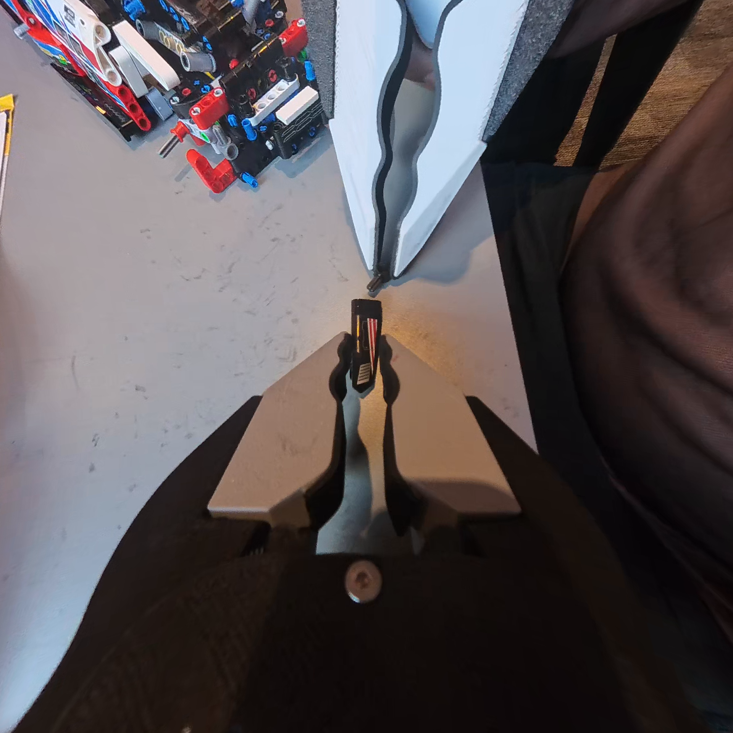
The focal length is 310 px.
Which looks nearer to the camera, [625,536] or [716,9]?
[625,536]

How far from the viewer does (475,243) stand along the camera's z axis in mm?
164

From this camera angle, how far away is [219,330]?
0.538 feet

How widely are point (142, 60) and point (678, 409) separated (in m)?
0.329

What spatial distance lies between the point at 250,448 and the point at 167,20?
25.0 centimetres

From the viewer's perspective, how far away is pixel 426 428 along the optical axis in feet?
0.275

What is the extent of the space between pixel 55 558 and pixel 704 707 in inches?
15.44

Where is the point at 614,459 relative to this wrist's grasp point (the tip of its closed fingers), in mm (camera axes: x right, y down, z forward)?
(163, 76, 49)

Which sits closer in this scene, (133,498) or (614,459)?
(133,498)

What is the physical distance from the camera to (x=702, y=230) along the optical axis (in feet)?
0.471

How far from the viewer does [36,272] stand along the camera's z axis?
0.182m

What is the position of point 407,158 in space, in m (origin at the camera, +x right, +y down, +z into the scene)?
(0.024, -0.122, 0.181)

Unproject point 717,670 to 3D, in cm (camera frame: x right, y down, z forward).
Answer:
(21.8, 18.9, 19.1)

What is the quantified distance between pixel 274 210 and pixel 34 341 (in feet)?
0.499

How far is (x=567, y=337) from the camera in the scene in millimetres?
224

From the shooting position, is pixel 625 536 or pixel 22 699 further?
pixel 625 536

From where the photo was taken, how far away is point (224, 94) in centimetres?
16.8

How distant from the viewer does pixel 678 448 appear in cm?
16.0

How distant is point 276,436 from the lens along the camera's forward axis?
3.20 inches

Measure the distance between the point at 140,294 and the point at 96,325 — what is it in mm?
29

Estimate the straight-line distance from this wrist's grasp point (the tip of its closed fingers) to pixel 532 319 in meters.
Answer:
0.155

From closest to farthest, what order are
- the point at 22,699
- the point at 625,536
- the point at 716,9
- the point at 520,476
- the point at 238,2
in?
1. the point at 520,476
2. the point at 22,699
3. the point at 238,2
4. the point at 625,536
5. the point at 716,9

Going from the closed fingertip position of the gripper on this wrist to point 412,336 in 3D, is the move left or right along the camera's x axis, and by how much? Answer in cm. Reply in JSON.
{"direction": "right", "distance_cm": 2.4}

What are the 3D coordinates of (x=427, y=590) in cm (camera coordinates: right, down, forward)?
(1.0, 3.5, 4.9)

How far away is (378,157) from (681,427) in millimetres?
196

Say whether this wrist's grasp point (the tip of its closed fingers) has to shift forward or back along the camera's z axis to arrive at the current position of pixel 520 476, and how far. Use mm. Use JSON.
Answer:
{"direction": "back", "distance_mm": 81}

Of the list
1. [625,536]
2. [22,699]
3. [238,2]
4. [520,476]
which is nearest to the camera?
[520,476]
